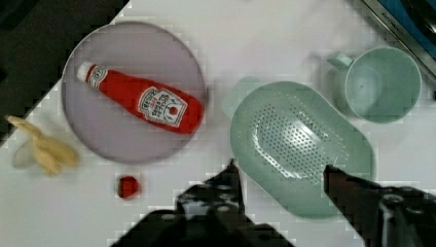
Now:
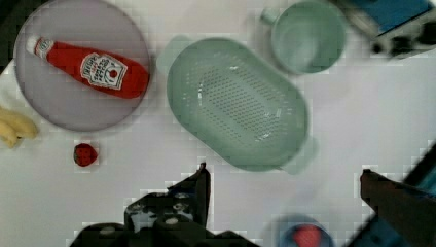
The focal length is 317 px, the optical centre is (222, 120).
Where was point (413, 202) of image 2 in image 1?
on the gripper
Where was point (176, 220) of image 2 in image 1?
on the gripper
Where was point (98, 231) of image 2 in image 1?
on the gripper
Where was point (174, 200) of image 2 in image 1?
on the gripper
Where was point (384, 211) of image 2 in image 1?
on the gripper
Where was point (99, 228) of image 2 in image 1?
on the gripper
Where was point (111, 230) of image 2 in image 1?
on the gripper
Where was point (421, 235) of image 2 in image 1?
on the gripper
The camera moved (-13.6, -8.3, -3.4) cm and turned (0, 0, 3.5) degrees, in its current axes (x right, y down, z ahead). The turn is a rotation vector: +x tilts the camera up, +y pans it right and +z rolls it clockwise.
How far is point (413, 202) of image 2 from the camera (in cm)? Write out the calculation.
Same point in image 1: it moves with the camera, so can't triangulate
Estimated depth ≈ 12.6 cm
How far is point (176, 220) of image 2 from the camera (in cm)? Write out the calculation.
Same point in image 1: it moves with the camera, so can't triangulate
Estimated depth ≈ 10.1 cm
